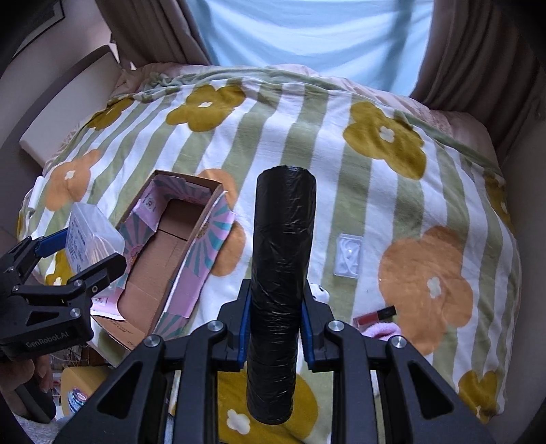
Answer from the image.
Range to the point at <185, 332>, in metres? Its depth is about 0.319 metres.
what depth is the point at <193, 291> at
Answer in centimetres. Roughly 33.9 centimetres.
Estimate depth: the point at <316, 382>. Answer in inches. Close to 10.2 inches.
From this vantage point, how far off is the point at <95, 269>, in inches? I'd estimate 3.9 inches.
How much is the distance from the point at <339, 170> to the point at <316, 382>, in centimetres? It's about 41.7 centimetres.
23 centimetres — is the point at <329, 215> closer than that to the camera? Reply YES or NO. NO.
